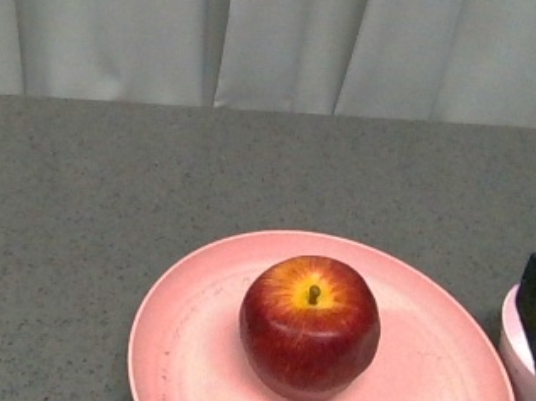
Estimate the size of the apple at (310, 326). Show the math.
Actual span ≈ 7.7 cm
Endpoints: (274, 266), (346, 387)
Span in pixels = √((346 − 274)² + (387 − 266)²) = 141 px
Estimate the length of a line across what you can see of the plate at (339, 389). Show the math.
Actual span ≈ 22.2 cm
Endpoints: (132, 389), (511, 389)
Span in pixels = 511 − 132 = 379 px
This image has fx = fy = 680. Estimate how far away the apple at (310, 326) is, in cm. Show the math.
Depth = focal length × actual span ÷ span in pixels = 680 × 7.7 ÷ 141 = 37.1 cm
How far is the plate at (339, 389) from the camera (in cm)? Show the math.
Depth = focal length × actual span ÷ span in pixels = 680 × 22.2 ÷ 379 = 39.8 cm
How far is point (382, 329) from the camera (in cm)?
45.2
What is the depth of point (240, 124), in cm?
68.8
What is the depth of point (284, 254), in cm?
49.1
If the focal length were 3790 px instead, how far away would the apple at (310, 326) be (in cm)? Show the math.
Depth = focal length × actual span ÷ span in pixels = 3790 × 7.7 ÷ 141 = 207.0 cm
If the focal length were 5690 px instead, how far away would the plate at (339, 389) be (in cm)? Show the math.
Depth = focal length × actual span ÷ span in pixels = 5690 × 22.2 ÷ 379 = 333.3 cm
